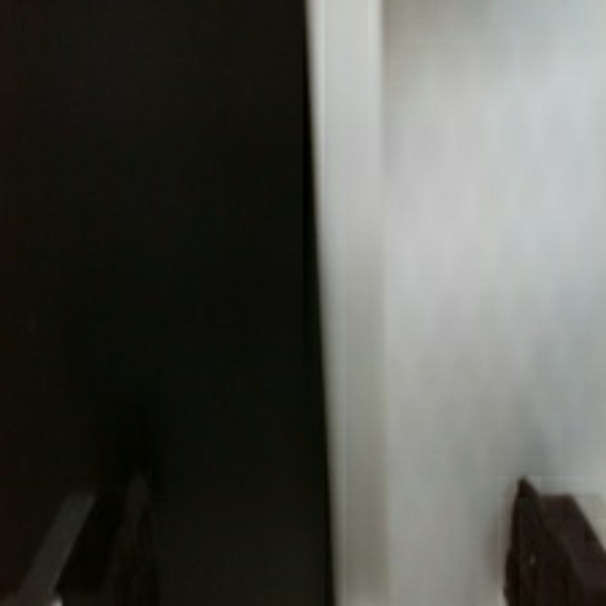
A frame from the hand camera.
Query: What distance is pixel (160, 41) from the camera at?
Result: 7.3cm.
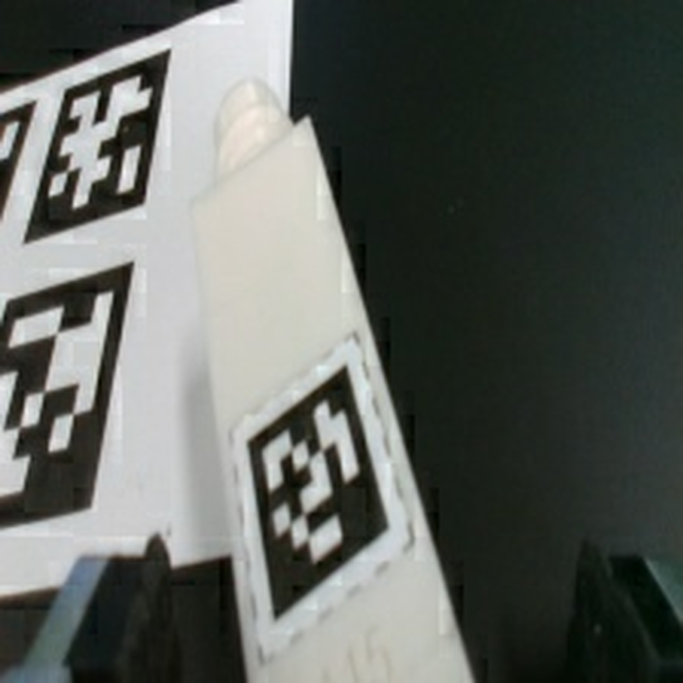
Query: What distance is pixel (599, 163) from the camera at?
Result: 12.9cm.
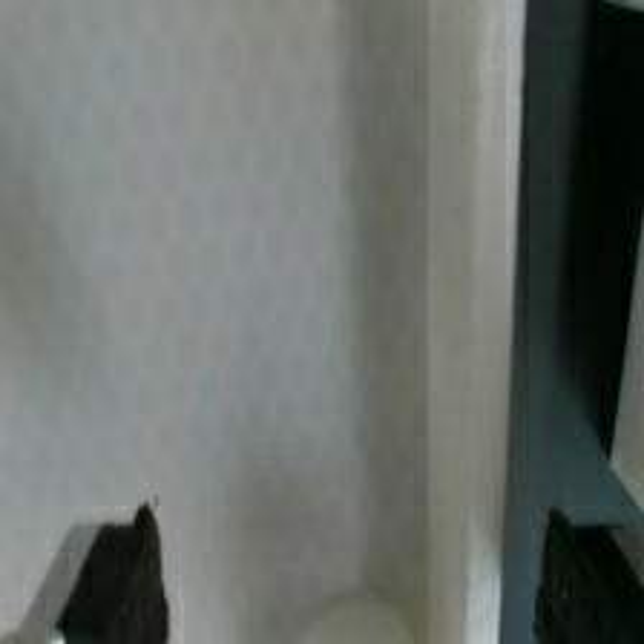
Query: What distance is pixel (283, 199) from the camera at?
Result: 10.2cm.
